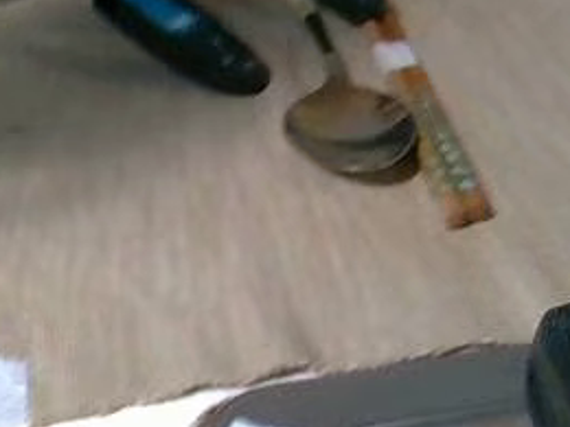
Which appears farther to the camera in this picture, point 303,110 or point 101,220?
point 303,110

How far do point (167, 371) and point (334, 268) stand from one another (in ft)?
0.189

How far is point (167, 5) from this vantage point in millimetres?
339

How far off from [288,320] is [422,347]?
1.32 inches

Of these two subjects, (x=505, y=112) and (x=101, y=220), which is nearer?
(x=101, y=220)

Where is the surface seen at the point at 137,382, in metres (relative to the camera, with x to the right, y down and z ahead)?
(-0.036, 0.041, 0.208)

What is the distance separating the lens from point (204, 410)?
7.87 inches

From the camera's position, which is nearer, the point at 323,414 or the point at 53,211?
the point at 323,414

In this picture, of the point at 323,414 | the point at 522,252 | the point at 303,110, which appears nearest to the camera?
the point at 323,414

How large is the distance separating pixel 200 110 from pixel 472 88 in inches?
3.84

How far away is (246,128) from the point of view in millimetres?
309

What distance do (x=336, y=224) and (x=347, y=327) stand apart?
0.148 ft

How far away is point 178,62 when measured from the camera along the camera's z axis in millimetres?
336

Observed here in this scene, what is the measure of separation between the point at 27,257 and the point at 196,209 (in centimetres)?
5.3

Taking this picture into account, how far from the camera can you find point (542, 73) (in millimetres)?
334

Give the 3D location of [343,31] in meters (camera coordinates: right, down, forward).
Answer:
(0.023, -0.074, 0.371)

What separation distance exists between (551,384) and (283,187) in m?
0.181

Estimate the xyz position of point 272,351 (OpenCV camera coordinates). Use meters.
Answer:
(-0.003, 0.034, 0.215)

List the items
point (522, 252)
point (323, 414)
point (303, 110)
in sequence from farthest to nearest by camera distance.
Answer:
1. point (303, 110)
2. point (522, 252)
3. point (323, 414)

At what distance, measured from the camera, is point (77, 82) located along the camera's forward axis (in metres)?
0.347

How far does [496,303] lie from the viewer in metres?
0.228

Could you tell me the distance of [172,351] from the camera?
0.216 meters

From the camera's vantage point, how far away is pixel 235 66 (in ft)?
1.074
